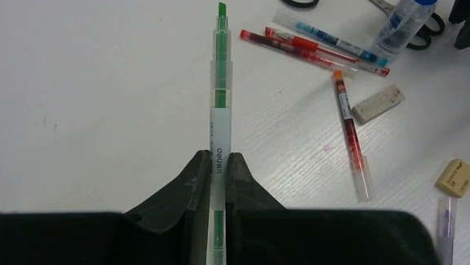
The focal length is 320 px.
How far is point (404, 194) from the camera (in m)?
0.308
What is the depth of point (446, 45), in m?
0.359
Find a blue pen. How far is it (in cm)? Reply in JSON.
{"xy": [283, 18], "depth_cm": 38.4}
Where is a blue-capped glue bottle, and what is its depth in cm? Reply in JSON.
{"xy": [415, 8], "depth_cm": 28.4}
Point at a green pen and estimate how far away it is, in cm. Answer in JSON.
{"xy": [222, 132], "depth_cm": 13.9}
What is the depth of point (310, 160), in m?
0.324
